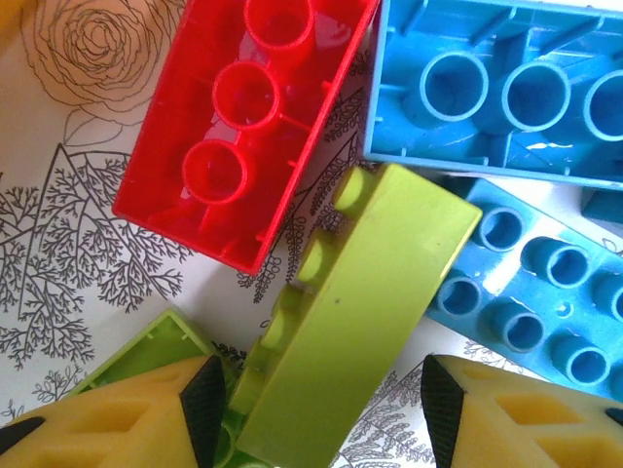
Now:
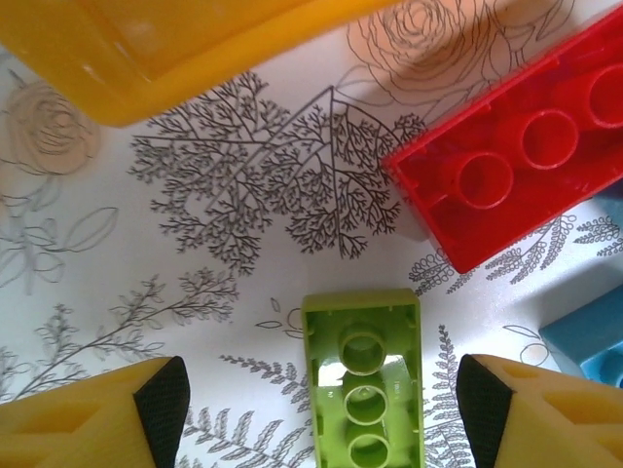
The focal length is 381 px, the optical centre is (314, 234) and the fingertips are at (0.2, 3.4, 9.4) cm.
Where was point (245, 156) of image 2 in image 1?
[23, 249]
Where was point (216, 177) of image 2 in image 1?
[9, 282]
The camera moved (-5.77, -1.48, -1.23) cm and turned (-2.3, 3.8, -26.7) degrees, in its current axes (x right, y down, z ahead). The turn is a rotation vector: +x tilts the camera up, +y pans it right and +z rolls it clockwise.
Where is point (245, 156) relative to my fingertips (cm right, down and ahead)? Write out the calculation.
In image 1: (23, 249)
Lens distortion: small
Corrected for the turn = (23, 249) rotated by (2.3, -3.8, 26.7) degrees = (9, 88)
Disparity in x = 9 − 245 = -236 px
Pixels from centre = 9 − 314 = -305 px
Depth = (focal length × move right − pixels from centre × move ahead) / disparity = (381 × (-5.77) − (-305) × (-1.23)) / (-236) = (-2198.37 − 375.15) / (-236) = -2573.52 / (-236) = 10.9 cm
Right of the camera = (x − centre x) × depth / focal length = (245 − 314) × 10.9 / 381 = -2.0 cm
Down from the camera = (y − centre y) × depth / focal length = (156 − 234) × 10.9 / 381 = -2.2 cm
From the fingertips = (right, down, depth) − fingertips = (-2.0, -2.2, 10.9) − (0.2, 3.4, 9.4) = (-2.2, -5.6, 1.5) cm
If I closed now, would that point be between the fingertips? no
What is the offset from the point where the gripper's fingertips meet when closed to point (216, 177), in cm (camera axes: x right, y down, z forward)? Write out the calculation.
In image 1: (9, 282)
Lens distortion: small
Corrected for the turn = (9, 282) rotated by (2.3, -3.8, 26.7) degrees = (-20, 113)
Disparity in x = -20 − 216 = -236 px
Pixels from centre = -20 − 314 = -334 px
Depth = (focal length × move right − pixels from centre × move ahead) / disparity = (381 × (-5.77) − (-334) × (-1.23)) / (-236) = (-2198.37 − 410.82) / (-236) = -2609.19 / (-236) = 11.1 cm
Right of the camera = (x − centre x) × depth / focal length = (216 − 314) × 11.1 / 381 = -2.9 cm
Down from the camera = (y − centre y) × depth / focal length = (177 − 234) × 11.1 / 381 = -1.7 cm
From the fingertips = (right, down, depth) − fingertips = (-2.9, -1.7, 11.1) − (0.2, 3.4, 9.4) = (-3.1, -5.1, 1.7) cm
If I closed now, would that point be between the fingertips? no
